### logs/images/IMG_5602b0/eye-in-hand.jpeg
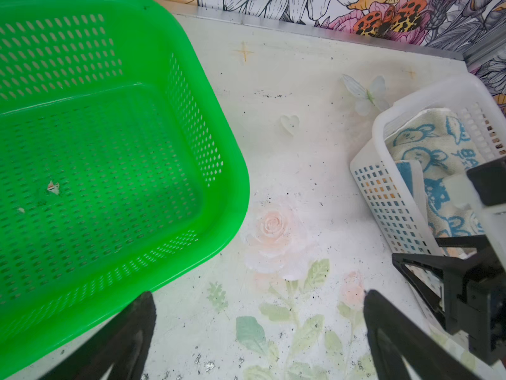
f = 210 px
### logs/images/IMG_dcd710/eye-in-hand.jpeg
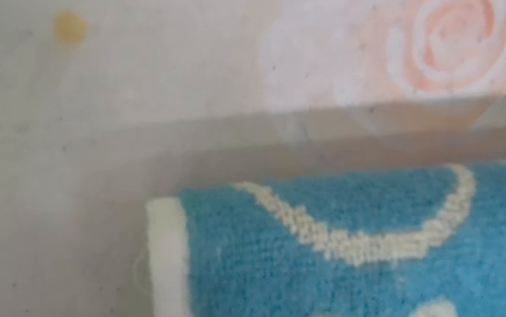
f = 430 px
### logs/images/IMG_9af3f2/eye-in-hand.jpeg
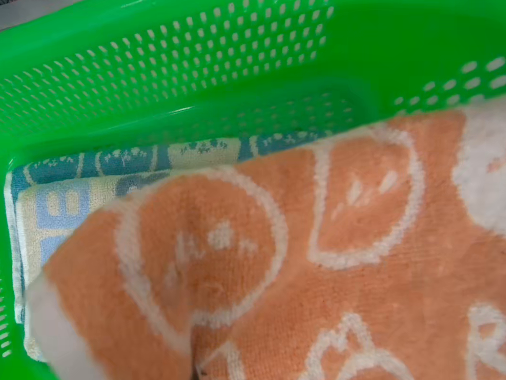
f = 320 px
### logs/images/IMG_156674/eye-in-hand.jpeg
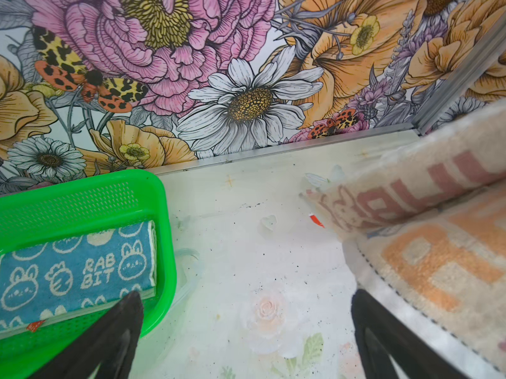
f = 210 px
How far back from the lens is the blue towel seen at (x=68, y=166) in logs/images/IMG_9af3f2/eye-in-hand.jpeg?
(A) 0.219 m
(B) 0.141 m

(A)

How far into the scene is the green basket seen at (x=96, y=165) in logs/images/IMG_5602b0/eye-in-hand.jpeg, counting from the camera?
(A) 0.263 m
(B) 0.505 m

(A)

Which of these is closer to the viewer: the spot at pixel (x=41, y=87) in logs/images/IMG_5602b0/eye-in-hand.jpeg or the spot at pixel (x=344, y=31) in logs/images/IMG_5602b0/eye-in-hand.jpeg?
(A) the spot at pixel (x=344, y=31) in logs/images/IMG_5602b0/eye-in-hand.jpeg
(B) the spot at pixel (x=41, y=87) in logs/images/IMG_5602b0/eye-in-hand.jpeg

(B)

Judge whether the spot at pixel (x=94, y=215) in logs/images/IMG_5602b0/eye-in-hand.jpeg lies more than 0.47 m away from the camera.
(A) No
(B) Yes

(A)

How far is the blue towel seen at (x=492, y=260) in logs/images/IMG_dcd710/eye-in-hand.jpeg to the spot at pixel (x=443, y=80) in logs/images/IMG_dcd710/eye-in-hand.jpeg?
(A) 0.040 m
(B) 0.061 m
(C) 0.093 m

(A)

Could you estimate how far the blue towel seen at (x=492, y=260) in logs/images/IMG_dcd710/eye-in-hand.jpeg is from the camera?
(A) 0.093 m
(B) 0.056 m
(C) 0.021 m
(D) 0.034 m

(A)

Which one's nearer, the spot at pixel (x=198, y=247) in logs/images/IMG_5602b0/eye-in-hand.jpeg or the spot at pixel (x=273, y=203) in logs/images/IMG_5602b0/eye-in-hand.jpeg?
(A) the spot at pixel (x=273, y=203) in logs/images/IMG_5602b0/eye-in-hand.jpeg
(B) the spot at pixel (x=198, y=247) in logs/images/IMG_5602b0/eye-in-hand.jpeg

(B)

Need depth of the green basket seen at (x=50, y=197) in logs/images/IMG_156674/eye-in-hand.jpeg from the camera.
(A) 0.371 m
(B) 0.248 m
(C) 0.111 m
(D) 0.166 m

(A)

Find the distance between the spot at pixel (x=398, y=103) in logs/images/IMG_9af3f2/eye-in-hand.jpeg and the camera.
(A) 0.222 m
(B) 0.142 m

(A)

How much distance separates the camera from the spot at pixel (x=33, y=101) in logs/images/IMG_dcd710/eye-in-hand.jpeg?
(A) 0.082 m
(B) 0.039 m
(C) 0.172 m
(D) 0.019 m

(A)

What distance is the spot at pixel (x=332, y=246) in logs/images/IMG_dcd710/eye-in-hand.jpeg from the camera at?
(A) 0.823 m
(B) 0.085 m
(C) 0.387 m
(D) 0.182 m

(B)

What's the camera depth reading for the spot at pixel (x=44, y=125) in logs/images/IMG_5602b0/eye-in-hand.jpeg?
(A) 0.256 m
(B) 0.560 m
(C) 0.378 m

(A)

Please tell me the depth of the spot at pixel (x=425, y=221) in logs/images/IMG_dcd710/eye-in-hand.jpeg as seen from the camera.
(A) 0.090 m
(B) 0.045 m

(A)

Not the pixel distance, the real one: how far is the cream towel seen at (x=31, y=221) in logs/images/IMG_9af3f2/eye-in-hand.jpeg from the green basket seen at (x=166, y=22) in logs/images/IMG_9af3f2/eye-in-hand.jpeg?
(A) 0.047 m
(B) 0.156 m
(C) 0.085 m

(B)

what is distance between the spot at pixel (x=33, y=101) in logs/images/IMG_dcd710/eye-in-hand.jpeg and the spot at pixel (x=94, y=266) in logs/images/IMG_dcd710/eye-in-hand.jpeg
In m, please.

0.034 m

